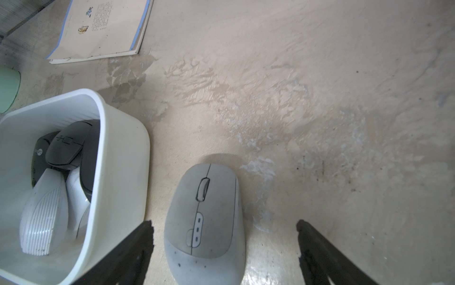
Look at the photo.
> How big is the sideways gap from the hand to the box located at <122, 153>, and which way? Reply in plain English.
Relative to the jaws, the side-to-side position of the box located at <122, 153> is 0.097 meters to the left.
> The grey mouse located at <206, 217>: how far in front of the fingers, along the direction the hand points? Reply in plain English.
Projected onto the approach axis, the distance from the fingertips to the grey mouse located at <206, 217> comes to 0.024 meters.
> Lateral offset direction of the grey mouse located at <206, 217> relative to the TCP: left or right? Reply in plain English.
To bring the tool in line with the grey mouse located at <206, 217>, nudge it left.
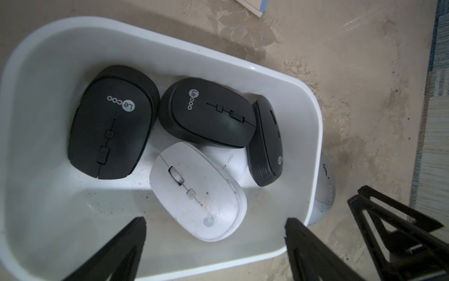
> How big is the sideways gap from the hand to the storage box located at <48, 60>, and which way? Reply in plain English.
Relative to the jaws, the side-to-side position of the storage box located at <48, 60> is 0.098 meters to the left.
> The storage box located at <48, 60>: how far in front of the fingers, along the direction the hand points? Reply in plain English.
Projected onto the approach axis, the distance from the fingertips to the storage box located at <48, 60> comes to 0.038 meters.
